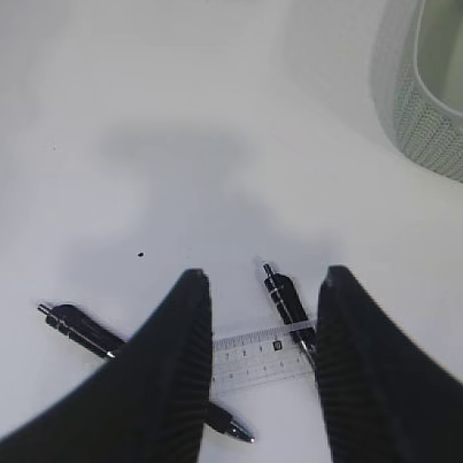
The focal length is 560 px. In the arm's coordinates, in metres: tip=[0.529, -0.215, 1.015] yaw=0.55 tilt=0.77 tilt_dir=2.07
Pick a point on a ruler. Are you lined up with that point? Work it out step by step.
Ruler: at (259, 357)
Going straight down, the gripper lands at: (235, 339)
Gap right in the image ≈ 0.014 m
Gap up in the image ≈ -0.011 m
Image right, in the arm's axes = (cos(yaw), sin(yaw)) = (cos(0.55), sin(0.55)) = (0.853, 0.523)
Image up, in the arm's axes = (-sin(yaw), cos(yaw)) = (-0.523, 0.853)
Move = gap right * image right + gap up * image up = 0.014 * (0.853, 0.523) + (-0.011) * (-0.523, 0.853) = (0.018, -0.002) m
Goal = tip + move = (0.529, -0.215) + (0.018, -0.002) = (0.547, -0.217) m
Distance to move = sqrt(0.018^2 + (-0.002)^2) = 0.018 m
Lined up (within 0.02 m)? 0.018 < 0.02, so yes
